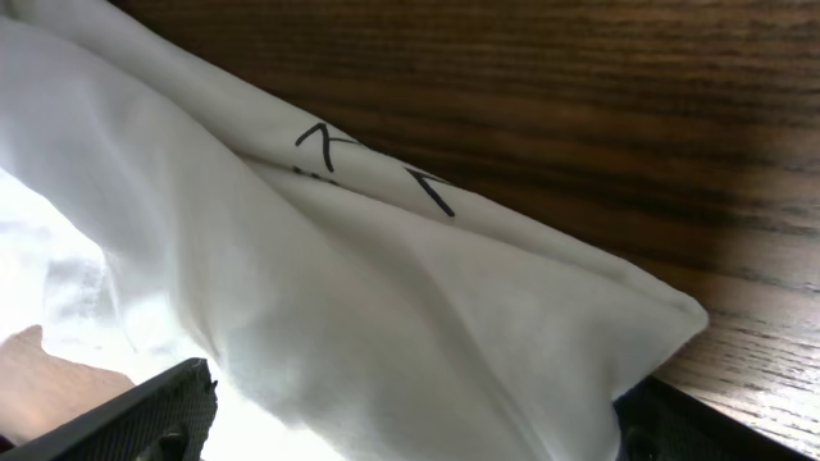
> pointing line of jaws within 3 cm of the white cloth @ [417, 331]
Yes.
